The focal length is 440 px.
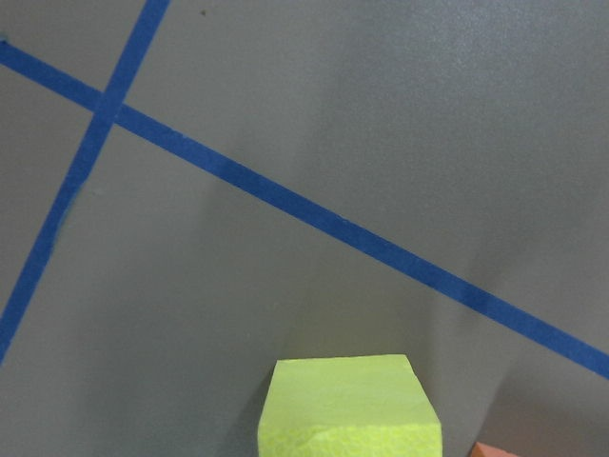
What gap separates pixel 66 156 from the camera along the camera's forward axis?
0.20 m

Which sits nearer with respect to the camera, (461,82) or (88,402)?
(461,82)

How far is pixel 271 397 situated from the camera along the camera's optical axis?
16.7 centimetres

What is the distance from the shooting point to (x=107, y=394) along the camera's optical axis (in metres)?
0.21

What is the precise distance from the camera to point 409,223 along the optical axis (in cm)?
19.7

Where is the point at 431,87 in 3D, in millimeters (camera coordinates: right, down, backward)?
(55, -61, -191)

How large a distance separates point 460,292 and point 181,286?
128 millimetres

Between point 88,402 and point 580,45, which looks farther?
point 88,402

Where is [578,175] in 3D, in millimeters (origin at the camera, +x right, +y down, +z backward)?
(120, -22, -192)

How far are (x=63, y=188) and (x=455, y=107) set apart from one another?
0.18 metres

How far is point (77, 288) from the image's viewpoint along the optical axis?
0.21 metres

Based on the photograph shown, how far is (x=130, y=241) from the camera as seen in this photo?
0.20 metres

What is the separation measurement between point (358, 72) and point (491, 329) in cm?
13.0

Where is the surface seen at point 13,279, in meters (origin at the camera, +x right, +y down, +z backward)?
(-0.139, 0.025, -0.210)

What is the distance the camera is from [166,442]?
0.21m

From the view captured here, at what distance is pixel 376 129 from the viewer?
0.638 ft

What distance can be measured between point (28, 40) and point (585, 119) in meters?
0.25

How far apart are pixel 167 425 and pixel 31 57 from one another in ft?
0.60

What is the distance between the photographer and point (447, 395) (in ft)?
0.67

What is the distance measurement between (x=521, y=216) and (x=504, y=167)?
0.02 meters
